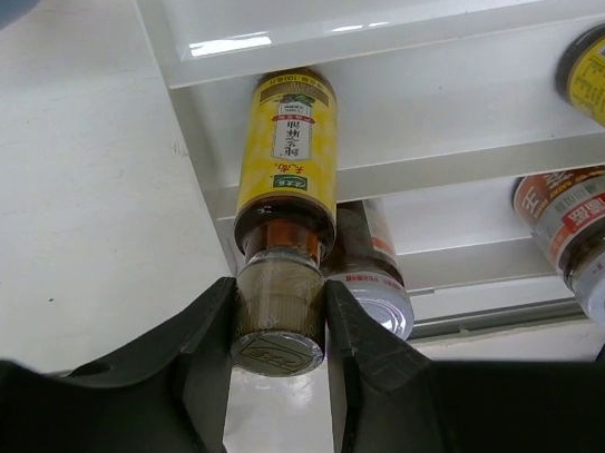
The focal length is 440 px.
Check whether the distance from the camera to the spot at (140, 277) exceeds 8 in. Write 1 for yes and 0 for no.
1
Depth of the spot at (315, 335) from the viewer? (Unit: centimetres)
12.0 cm
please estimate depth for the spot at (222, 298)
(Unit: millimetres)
121 mm
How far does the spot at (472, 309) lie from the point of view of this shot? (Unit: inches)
15.1 in
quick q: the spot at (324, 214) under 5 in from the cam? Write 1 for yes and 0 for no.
0
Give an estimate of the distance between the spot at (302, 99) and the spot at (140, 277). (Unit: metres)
0.209 m
